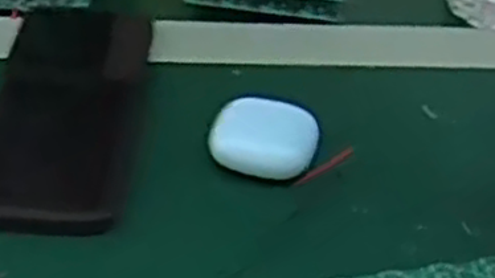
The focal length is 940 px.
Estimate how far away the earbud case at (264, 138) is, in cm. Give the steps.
Opposite edges: (207, 138), (320, 138)
True span ~ 6.1 cm
Span in the image = 320 - 207 = 113 px
Distance from the camera = focal length * true span / span in the image = 940 * 6.1 / 113 = 50.7 cm
